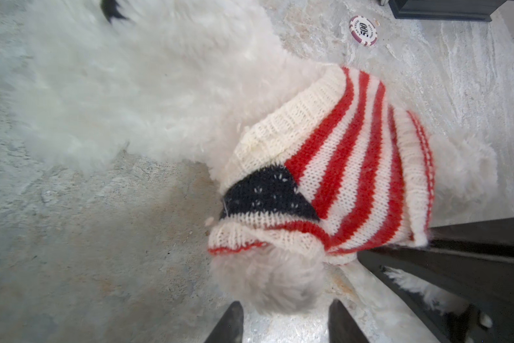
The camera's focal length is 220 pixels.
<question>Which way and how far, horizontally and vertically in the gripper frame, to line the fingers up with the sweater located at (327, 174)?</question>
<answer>2.1 centimeters to the right, 4.6 centimeters up.</answer>
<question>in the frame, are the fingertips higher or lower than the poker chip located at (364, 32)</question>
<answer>Lower.</answer>
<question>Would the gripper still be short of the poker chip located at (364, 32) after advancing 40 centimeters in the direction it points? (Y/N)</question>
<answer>N.</answer>
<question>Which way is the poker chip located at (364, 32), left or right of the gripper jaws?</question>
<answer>Right.</answer>
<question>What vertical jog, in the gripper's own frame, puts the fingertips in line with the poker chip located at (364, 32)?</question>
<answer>12.9 centimeters up.</answer>
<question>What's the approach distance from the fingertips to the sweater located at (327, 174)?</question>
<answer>Around 3.4 centimeters.</answer>
